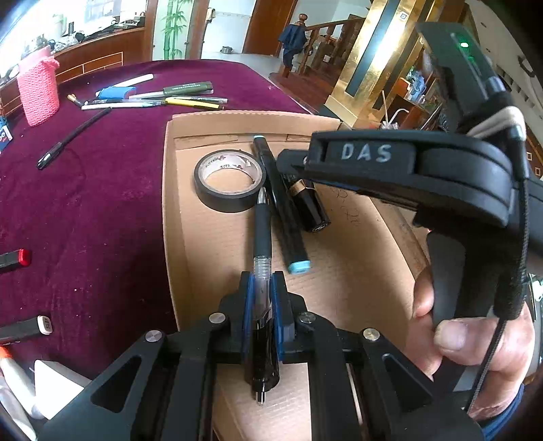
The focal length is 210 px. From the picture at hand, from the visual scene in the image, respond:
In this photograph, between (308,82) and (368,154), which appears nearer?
(368,154)

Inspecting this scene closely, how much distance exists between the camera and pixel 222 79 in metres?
0.34

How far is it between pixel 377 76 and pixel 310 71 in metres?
1.68

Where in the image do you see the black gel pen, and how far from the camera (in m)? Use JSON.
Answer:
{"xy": [262, 237], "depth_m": 0.134}

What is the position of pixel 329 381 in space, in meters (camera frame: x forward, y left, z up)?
(0.047, -0.021, -0.047)

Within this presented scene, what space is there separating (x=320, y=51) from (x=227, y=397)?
375.8 cm

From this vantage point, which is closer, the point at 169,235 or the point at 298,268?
the point at 169,235

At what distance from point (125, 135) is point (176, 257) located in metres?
0.19

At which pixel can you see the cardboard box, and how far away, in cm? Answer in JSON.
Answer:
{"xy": [171, 217], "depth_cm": 12.6}

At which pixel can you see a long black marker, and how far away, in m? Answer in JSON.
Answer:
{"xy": [283, 210], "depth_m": 0.155}

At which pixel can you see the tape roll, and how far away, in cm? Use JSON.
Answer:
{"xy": [228, 180], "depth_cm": 18.1}

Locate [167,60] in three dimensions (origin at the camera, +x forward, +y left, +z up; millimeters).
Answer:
(349, 222, 389)

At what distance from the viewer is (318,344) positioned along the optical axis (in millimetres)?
63

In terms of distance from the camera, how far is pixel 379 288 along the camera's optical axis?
0.499 ft

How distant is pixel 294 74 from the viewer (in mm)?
2563

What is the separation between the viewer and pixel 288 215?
15.3 cm

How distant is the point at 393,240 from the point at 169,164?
0.22 metres

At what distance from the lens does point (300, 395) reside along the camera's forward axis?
98mm

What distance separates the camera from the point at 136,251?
13.2 centimetres

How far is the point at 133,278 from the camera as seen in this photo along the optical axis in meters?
0.12

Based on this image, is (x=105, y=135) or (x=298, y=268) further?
(x=105, y=135)
